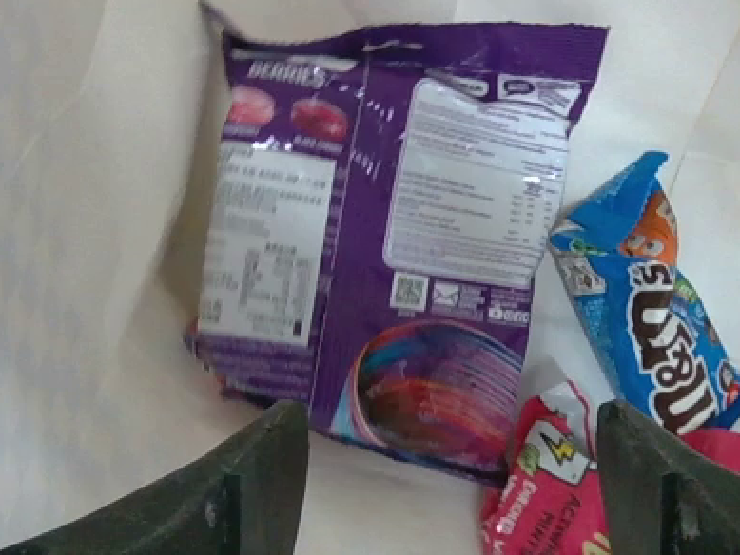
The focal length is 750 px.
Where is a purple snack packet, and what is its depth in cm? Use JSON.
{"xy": [396, 154], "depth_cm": 24.7}
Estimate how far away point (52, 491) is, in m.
0.25
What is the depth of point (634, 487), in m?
0.12
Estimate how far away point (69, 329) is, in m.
0.27
